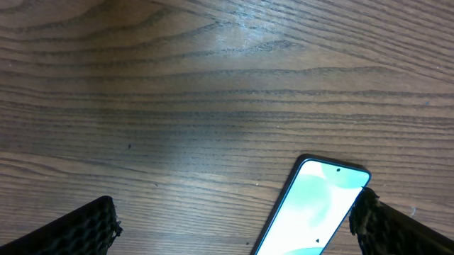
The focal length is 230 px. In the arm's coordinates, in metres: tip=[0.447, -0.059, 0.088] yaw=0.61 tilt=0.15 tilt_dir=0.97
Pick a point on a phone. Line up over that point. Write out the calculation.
Phone: at (327, 180)
Spot straight below the gripper: (209, 124)
Gap right in the image ≈ 0.106 m
Gap up in the image ≈ -0.058 m
Image right, in the arm's axes = (cos(yaw), sin(yaw)) = (cos(0.61), sin(0.61)) = (0.820, 0.573)
Image up, in the arm's axes = (-sin(yaw), cos(yaw)) = (-0.573, 0.820)
Move = gap right × image right + gap up × image up = 0.106 × (0.820, 0.573) + (-0.058) × (-0.573, 0.820) = (0.120, 0.013) m
New position = tip + move = (0.447, -0.059) + (0.120, 0.013) = (0.567, -0.046) m
Length of the move = √(0.120² + 0.013²) = 0.121 m
Lined up to begin with (within 0.02 m)? 0.121 ≥ 0.02, so no
